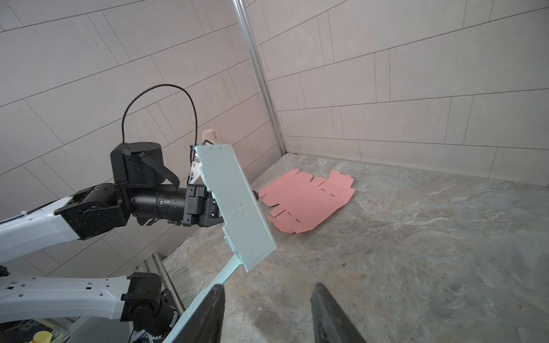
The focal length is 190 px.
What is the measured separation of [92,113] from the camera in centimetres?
55.5

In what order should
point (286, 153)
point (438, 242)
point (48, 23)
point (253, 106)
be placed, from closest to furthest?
point (438, 242), point (48, 23), point (253, 106), point (286, 153)

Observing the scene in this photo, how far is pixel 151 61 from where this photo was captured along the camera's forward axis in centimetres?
61.9

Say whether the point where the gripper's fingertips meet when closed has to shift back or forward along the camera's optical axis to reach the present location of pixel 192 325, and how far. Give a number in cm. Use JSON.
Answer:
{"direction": "back", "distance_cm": 2.6}

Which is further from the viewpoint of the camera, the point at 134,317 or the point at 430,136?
the point at 430,136

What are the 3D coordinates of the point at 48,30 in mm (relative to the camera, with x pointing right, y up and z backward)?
(-529, 359, -477)

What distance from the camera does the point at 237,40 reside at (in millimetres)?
776

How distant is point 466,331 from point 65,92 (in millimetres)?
984

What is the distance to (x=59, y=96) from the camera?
508mm

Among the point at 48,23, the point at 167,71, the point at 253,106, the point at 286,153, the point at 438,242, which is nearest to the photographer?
the point at 438,242

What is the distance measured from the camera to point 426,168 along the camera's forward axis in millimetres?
600

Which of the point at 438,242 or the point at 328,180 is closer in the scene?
the point at 438,242

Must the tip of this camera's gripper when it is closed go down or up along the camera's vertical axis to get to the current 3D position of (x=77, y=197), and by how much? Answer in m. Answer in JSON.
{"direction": "up", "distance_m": 0.033}

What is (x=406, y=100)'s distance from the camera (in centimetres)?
54.6

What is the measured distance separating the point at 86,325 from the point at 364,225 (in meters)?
0.823

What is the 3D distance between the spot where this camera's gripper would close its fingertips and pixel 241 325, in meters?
0.412

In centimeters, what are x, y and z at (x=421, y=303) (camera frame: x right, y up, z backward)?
(28.5, -20.1, -34.8)

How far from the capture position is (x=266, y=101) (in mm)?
910

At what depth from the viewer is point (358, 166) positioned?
70.3 cm

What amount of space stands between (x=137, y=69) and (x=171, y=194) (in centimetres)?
50.1

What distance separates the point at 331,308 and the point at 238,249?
12.5 centimetres

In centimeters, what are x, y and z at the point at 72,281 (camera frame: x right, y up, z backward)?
(-36.6, -17.1, -36.6)

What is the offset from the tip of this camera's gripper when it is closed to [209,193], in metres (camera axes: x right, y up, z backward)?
(-0.094, 0.035, -0.241)

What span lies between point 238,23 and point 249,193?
0.824 m

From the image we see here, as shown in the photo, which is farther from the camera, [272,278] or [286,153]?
[286,153]

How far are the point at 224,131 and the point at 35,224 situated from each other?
0.634m

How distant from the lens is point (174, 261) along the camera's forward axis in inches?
26.01
